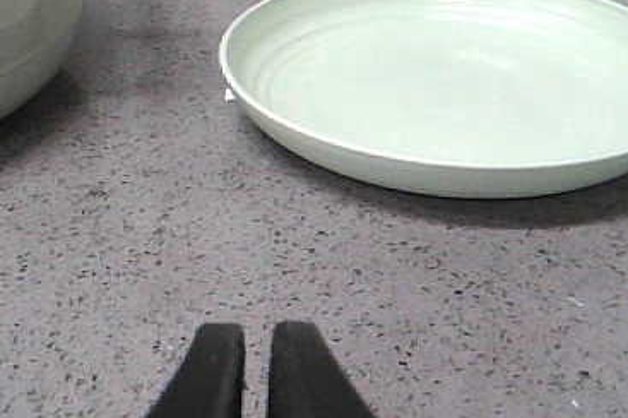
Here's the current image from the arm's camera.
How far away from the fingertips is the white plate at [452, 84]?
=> ~0.284 m
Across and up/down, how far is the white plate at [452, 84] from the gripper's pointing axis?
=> 0.088 m to the right, 0.028 m down
